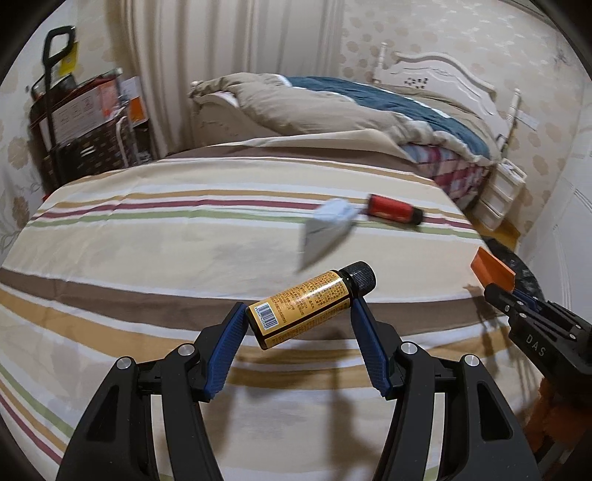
The bottle seen at <282, 316> width? Use a full sentence.
The estimated width of the bottle seen at <282, 316> is 0.9 inches.
The bottle seen at <282, 316> and the striped cloth seen at <126, 262>: which of them is farther from the lens? Use a full sentence.
Between the bottle seen at <282, 316> and the striped cloth seen at <126, 262>, the one lying at greater depth is the striped cloth.
What is the distance between the striped cloth seen at <126, 262> and the bottle seen at <282, 316>, measured point to point? Use a full sentence.
A string stretched from the striped cloth seen at <126, 262> to the bottle seen at <282, 316> would measure 6.7 inches.
